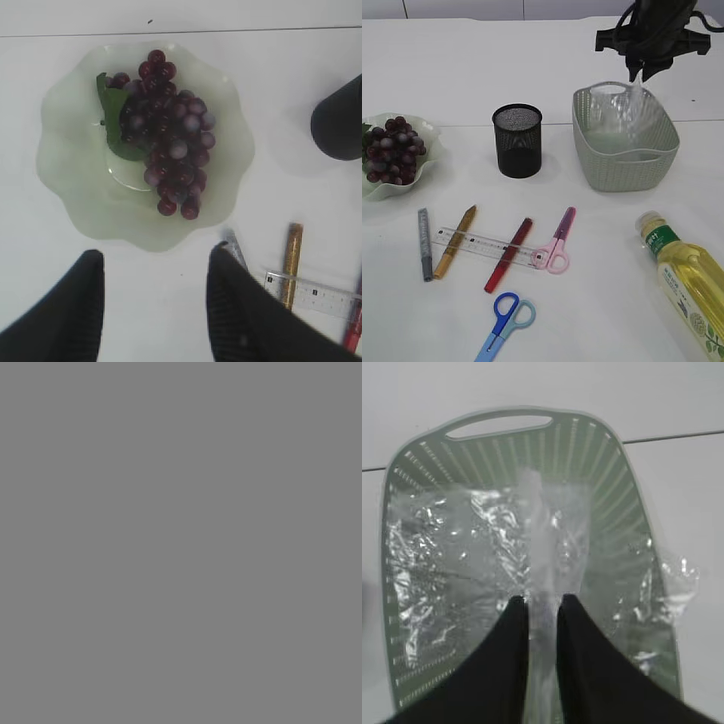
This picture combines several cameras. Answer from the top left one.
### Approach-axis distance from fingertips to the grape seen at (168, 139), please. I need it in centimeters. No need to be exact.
Roughly 26 centimeters.

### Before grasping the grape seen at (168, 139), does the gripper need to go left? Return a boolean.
false

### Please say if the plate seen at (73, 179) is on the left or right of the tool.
Pretty sure it's left.

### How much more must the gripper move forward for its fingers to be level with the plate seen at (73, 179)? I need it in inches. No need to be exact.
11 inches.

